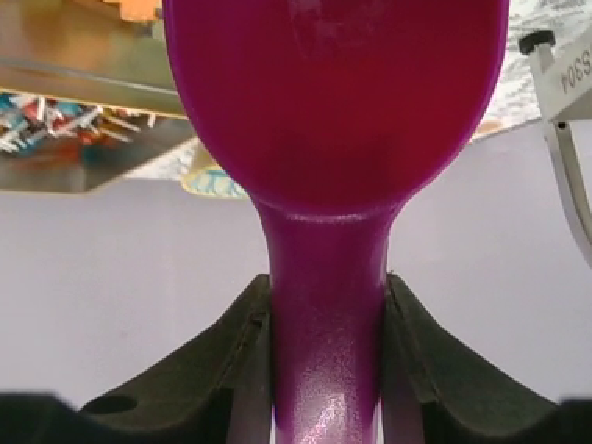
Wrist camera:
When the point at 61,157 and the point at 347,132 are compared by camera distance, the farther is the point at 61,157.
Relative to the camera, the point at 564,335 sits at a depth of 0.611 m.
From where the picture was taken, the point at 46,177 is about 0.450 m away.
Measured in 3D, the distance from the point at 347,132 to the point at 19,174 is 0.397 m.
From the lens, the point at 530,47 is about 0.391 m away.
